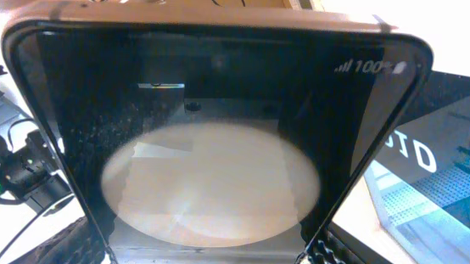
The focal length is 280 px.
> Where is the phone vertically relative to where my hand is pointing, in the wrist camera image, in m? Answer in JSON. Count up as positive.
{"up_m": 0.038}
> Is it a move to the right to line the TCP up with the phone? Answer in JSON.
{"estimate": true}
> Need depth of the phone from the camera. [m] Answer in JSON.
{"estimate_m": 0.069}
